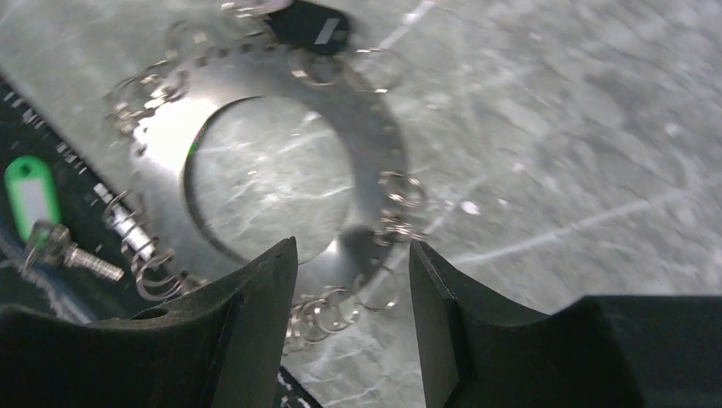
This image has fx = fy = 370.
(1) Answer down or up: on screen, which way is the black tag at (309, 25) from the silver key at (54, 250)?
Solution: Up
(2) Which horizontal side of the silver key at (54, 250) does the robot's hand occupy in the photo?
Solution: Right
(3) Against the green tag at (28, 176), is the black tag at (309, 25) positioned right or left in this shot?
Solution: Right
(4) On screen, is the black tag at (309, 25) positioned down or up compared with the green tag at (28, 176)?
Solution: Up
